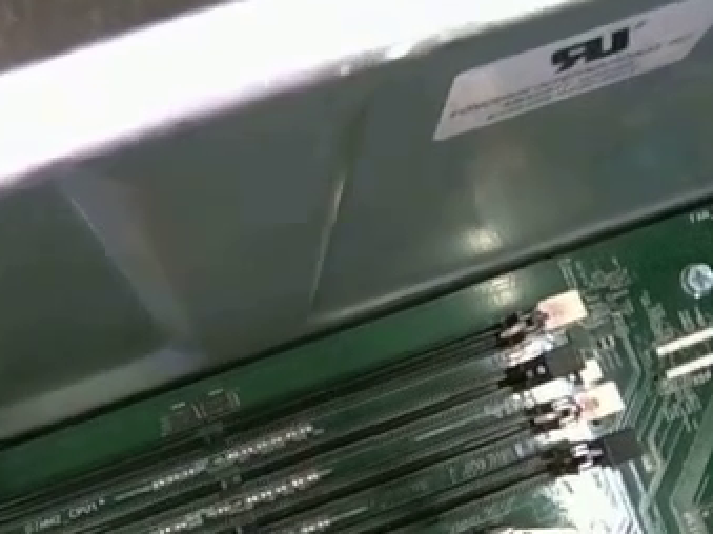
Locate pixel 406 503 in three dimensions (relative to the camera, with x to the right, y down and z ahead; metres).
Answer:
(0.011, 0.052, 0.178)

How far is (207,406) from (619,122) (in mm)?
106

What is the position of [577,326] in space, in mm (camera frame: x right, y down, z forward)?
(48, 13, 185)

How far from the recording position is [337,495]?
0.18m

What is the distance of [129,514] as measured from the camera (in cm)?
17.2

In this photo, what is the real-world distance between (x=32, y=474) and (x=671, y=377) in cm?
14.5

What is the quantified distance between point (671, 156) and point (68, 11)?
0.423 feet

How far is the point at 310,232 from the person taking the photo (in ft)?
0.37

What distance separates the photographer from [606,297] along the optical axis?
0.20 meters

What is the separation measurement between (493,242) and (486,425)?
0.143 ft

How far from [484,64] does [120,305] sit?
0.07 m

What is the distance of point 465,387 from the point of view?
0.18m

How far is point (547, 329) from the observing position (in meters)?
0.18

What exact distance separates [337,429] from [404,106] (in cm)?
11.2

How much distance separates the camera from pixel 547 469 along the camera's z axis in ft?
0.60

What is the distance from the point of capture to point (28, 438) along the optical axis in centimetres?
17.7

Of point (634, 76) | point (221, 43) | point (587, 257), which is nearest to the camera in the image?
point (221, 43)

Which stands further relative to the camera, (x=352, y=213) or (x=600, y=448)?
(x=600, y=448)

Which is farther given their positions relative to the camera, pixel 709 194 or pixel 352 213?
pixel 709 194

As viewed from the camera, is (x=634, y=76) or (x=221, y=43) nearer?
(x=221, y=43)

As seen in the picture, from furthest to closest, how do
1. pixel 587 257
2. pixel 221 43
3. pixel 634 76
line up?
pixel 587 257 > pixel 634 76 > pixel 221 43

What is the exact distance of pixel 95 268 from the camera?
0.332 ft

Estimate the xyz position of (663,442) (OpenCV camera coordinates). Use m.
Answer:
(0.070, 0.040, 0.189)
